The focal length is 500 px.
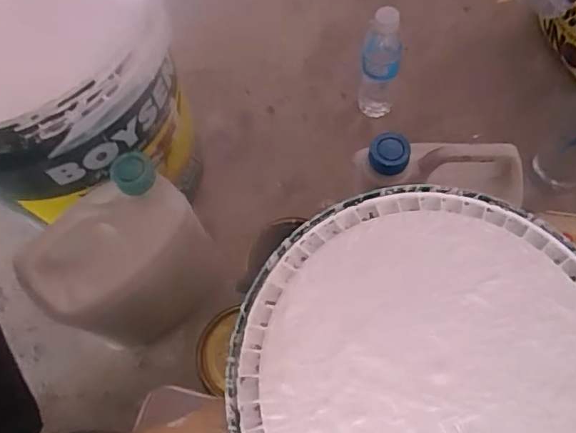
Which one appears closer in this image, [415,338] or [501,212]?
[415,338]

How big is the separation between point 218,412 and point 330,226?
172 mm

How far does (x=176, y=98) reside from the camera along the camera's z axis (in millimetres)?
603

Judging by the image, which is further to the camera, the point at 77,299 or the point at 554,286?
the point at 77,299

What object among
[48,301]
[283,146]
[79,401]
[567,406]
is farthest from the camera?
[283,146]

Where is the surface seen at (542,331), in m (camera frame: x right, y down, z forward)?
(0.196, 0.088, 0.374)

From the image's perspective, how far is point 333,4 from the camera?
965 mm

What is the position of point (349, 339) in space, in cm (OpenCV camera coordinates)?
(4.8, 9.4, 38.3)

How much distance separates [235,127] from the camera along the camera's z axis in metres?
0.822

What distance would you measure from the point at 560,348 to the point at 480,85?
0.658 metres

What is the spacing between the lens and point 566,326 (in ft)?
1.225

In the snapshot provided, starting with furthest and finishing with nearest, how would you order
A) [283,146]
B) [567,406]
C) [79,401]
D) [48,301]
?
[283,146]
[79,401]
[48,301]
[567,406]

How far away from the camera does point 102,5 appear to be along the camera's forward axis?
61.7 centimetres

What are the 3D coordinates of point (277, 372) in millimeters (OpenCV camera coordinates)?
(-7, 117, 376)

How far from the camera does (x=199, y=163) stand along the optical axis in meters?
0.746

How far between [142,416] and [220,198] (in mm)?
404

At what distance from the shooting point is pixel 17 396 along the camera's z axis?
48.7 cm

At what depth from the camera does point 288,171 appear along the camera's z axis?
2.522 ft

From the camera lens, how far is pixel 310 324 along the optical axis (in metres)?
0.389

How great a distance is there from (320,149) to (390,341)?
454mm

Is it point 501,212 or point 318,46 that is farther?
point 318,46

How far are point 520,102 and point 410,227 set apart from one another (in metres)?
0.584

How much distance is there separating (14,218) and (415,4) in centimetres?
78.2
